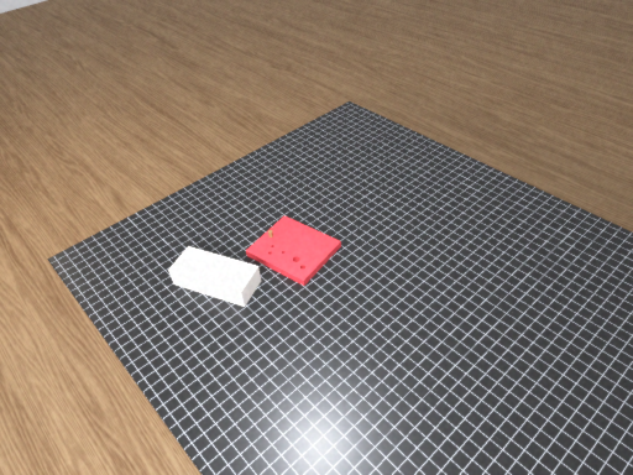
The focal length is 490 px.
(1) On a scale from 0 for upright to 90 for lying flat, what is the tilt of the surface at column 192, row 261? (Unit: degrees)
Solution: 90
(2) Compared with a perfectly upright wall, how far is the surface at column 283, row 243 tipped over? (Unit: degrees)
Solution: 90
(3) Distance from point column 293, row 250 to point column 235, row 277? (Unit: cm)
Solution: 13
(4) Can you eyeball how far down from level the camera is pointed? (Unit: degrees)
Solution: 44
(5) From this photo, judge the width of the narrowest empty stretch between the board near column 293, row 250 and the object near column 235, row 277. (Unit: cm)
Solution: 3
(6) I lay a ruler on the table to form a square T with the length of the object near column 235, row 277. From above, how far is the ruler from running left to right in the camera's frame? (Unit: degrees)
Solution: 64
